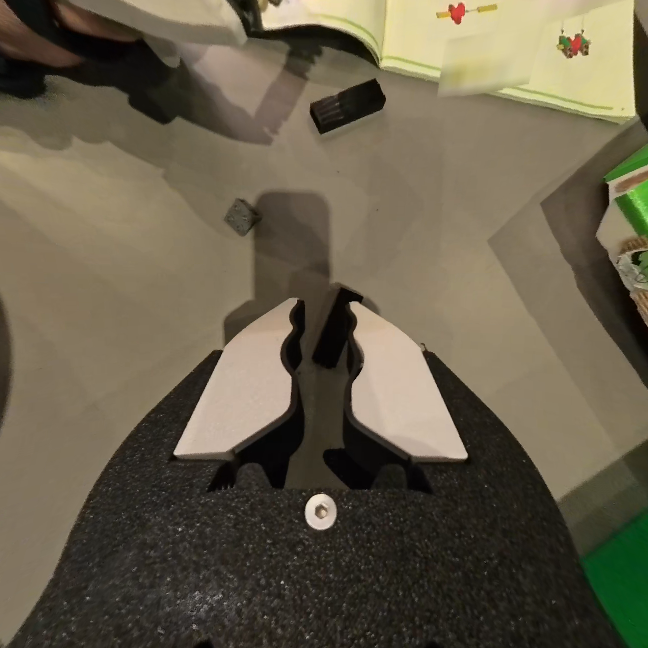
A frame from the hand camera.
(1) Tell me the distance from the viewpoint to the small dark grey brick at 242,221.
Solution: 16.7 cm
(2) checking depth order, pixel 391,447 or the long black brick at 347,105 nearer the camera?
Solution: Pixel 391,447
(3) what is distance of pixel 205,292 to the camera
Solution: 16.7 cm
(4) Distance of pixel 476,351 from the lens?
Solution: 19.1 cm
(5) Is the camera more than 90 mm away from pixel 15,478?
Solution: Yes
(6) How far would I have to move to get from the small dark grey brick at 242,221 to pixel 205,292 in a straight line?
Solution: 5.0 cm
